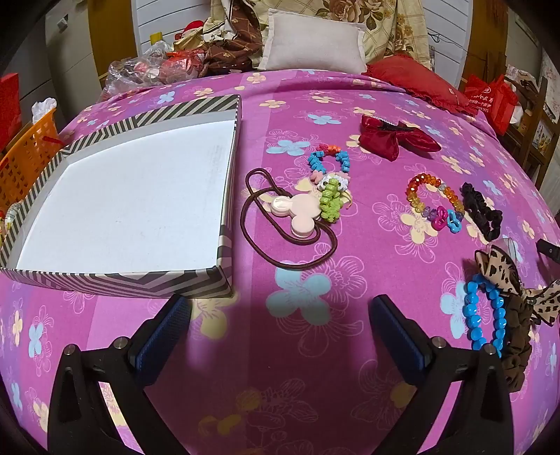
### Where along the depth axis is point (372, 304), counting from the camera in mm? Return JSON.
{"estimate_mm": 108}

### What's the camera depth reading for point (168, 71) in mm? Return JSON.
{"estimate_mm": 528}

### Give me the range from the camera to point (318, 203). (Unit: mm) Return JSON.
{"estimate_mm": 150}

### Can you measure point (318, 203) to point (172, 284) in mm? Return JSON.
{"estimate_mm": 108}

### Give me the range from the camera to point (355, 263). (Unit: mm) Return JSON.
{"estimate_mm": 128}

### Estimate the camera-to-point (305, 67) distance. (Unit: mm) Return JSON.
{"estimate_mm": 588}

